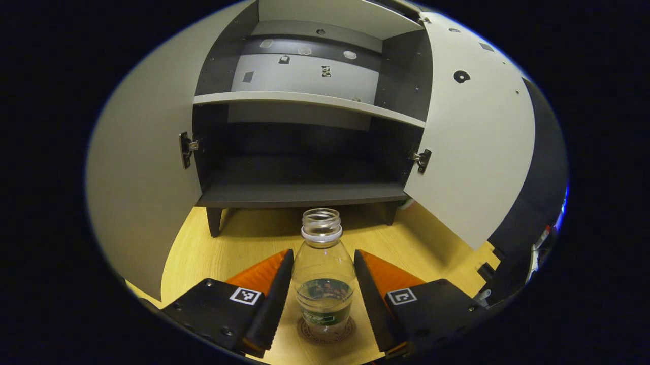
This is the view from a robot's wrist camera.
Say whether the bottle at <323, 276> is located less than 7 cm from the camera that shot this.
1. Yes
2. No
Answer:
2.
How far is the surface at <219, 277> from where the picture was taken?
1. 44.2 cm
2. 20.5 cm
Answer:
2.
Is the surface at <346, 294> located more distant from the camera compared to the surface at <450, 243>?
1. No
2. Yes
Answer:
1.
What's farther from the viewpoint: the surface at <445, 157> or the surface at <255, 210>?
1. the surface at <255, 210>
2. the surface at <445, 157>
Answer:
1.
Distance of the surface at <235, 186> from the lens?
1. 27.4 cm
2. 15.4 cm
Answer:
1.
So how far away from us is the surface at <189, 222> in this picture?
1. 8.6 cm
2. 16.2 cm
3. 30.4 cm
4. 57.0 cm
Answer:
3.
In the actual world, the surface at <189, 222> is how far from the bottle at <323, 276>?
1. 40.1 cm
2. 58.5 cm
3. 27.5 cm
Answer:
1.
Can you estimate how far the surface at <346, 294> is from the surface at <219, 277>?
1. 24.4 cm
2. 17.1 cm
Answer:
1.
